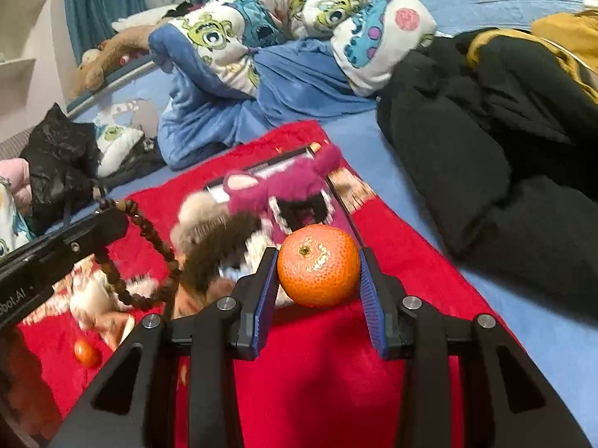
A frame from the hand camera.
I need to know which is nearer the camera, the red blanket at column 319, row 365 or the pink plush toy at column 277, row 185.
red blanket
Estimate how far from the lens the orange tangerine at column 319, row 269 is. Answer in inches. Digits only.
3.8
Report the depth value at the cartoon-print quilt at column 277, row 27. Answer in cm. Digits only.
90.4
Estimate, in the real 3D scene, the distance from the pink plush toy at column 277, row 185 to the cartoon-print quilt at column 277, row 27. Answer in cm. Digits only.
90.2
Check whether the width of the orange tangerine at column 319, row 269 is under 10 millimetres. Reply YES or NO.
NO.
